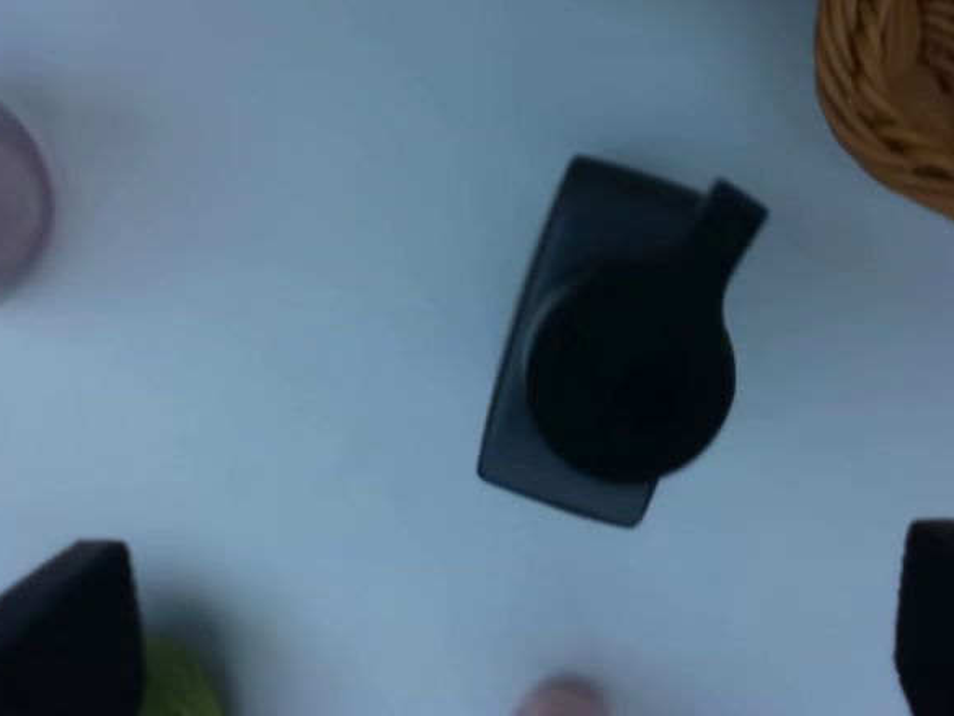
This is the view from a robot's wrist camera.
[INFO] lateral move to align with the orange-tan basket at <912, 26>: right: 0.10 metres
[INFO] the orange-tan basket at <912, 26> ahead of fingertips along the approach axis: 0.15 metres
